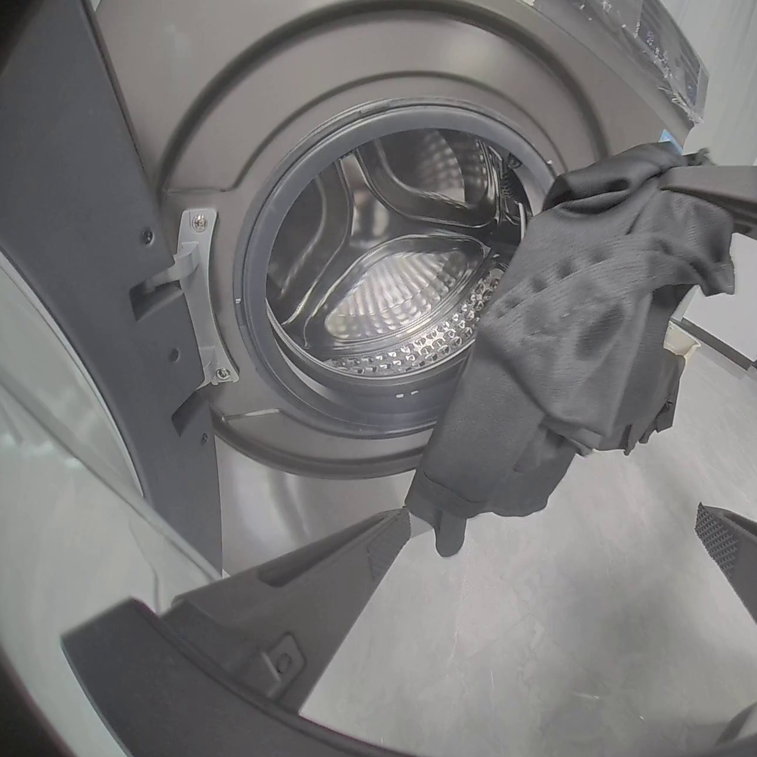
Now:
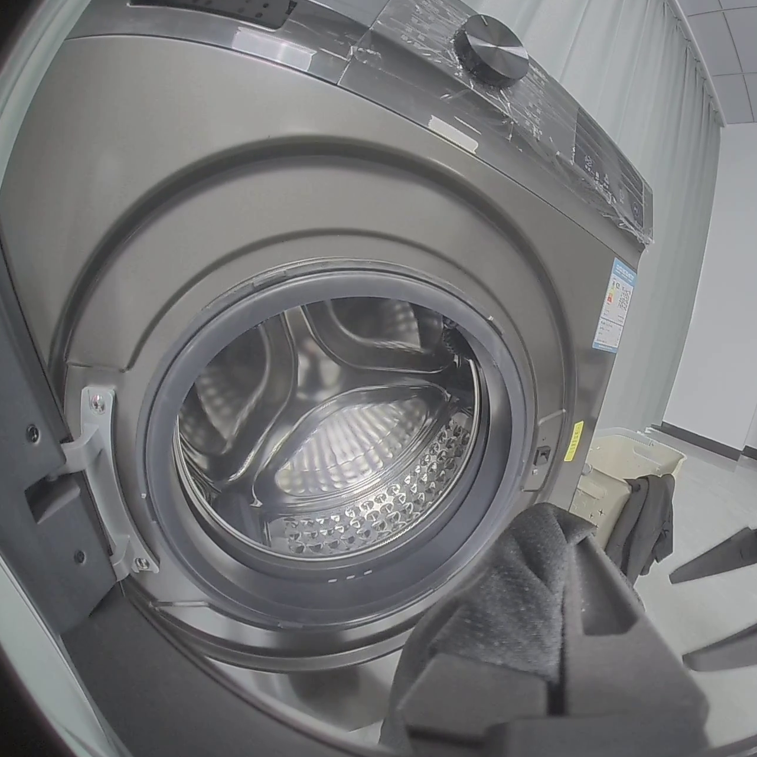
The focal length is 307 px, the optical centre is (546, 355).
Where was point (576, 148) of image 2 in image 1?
[640, 23]
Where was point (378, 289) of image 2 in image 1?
[462, 123]
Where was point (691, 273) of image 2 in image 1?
hidden
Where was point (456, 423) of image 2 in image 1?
[492, 277]
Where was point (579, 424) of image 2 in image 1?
hidden
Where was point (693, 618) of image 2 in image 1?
[679, 491]
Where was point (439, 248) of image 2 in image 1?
[513, 95]
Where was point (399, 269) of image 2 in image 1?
[480, 109]
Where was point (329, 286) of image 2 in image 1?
[424, 116]
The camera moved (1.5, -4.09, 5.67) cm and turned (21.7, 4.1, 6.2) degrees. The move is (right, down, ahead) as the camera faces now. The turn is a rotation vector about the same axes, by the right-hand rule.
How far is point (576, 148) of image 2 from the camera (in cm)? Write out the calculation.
Match in image 1: (640, 23)
Lens distortion: too large to triangulate
Depth ≈ 25.4 cm
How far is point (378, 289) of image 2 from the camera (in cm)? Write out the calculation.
Match in image 1: (462, 123)
Lens distortion: too large to triangulate
Depth ≈ 17.8 cm
